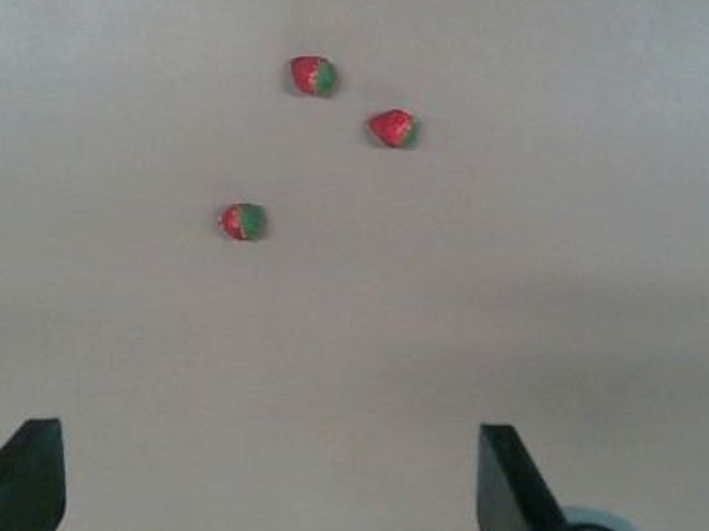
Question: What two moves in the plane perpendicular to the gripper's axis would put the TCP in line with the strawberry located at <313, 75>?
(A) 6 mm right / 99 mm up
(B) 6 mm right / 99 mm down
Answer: A

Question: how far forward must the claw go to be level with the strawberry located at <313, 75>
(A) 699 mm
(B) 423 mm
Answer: B

